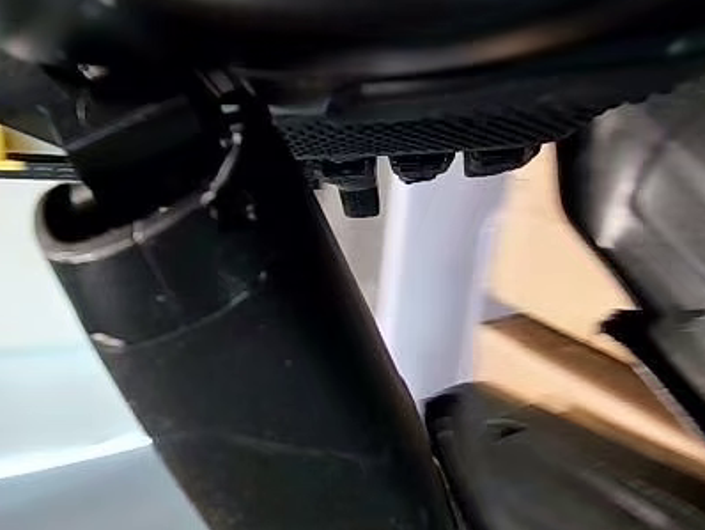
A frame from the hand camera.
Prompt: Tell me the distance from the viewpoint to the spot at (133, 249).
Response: 6.1cm

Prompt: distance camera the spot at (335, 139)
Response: 7.6cm

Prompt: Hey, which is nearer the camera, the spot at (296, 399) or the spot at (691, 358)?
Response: The spot at (296, 399)

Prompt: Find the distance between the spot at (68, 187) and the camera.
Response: 6.6cm

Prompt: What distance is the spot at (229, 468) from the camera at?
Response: 7.4cm

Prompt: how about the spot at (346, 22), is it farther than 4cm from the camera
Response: Yes

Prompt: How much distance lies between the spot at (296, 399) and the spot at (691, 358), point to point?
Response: 26.2cm

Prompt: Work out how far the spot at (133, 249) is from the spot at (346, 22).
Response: 3.3cm

